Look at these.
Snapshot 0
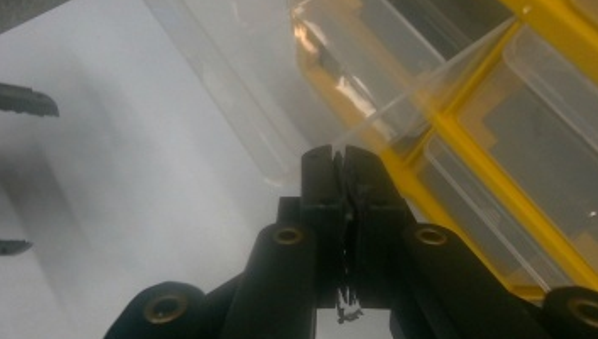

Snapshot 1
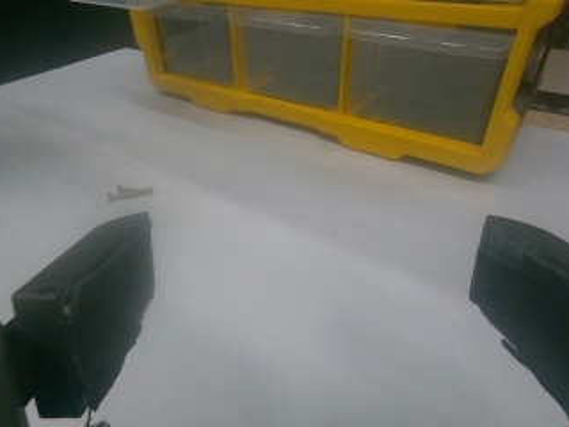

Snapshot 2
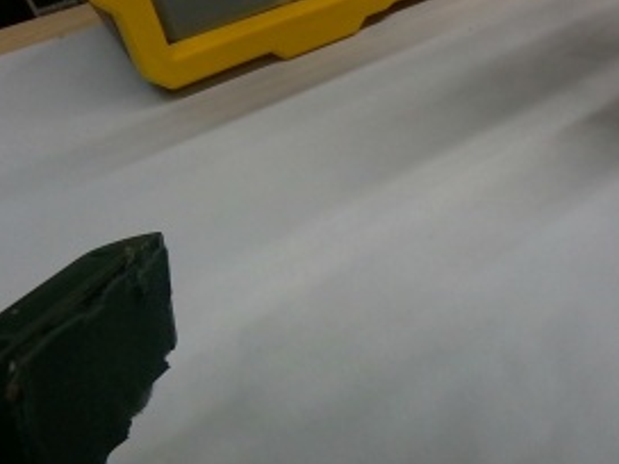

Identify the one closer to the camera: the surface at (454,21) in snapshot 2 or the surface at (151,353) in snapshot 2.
the surface at (151,353) in snapshot 2
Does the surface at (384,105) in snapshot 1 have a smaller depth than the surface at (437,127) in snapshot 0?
no
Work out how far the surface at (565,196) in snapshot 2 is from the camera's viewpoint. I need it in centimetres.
~19.6 cm
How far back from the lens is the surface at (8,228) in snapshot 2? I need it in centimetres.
~22.8 cm
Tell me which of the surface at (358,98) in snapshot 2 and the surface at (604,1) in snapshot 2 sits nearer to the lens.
the surface at (358,98) in snapshot 2
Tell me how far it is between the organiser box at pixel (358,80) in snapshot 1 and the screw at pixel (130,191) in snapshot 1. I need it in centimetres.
~20.8 cm
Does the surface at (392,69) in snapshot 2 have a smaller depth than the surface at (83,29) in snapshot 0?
yes
